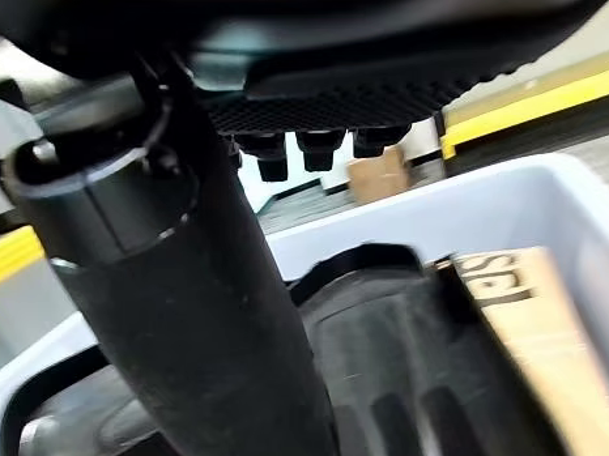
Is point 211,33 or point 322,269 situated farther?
point 322,269

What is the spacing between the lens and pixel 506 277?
0.900ft

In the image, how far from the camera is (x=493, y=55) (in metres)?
0.058

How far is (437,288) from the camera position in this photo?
0.244 meters

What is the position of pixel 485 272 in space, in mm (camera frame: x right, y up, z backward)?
(129, -32, -289)

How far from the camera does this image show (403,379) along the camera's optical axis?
0.183 metres

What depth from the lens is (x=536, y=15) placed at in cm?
5.5

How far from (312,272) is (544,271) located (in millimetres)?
164

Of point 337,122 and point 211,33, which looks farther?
point 337,122

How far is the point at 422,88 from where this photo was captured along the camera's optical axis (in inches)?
2.61

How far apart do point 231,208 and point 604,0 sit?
0.184 feet

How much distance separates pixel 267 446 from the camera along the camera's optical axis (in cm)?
7.1

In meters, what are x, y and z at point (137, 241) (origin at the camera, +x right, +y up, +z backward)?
(-0.023, -0.002, -0.053)

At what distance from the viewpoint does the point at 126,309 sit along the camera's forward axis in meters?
0.057

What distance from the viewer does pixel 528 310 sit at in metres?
0.235

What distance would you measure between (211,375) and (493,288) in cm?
24.8

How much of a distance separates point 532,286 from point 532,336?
0.055m

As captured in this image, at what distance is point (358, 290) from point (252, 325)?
23.5cm

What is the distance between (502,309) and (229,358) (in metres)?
0.224

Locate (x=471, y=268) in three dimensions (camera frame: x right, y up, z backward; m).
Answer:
(0.122, -0.030, -0.298)

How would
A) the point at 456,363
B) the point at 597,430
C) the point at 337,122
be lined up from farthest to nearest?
the point at 456,363
the point at 597,430
the point at 337,122

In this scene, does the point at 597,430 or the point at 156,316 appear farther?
the point at 597,430

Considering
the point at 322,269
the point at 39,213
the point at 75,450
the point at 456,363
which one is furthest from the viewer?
the point at 322,269
